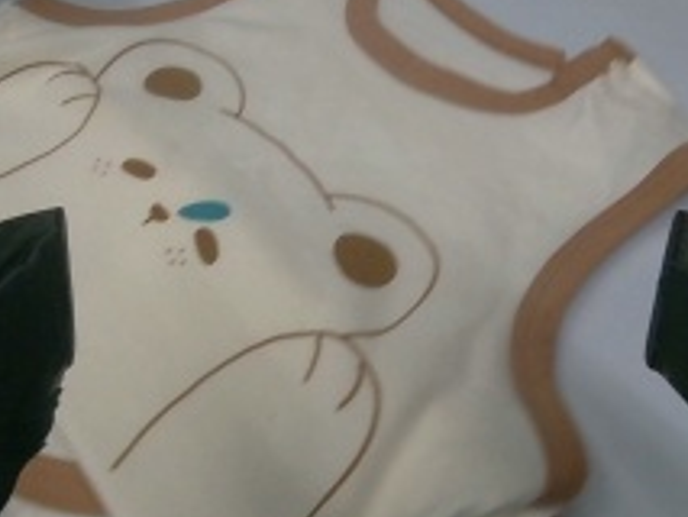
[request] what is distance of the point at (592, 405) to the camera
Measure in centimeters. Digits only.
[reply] 19.7
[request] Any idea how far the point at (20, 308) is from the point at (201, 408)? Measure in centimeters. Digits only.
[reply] 12.5
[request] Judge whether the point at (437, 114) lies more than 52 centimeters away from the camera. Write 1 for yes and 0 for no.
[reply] 0
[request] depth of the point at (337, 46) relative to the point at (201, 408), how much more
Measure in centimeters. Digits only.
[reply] 8.9
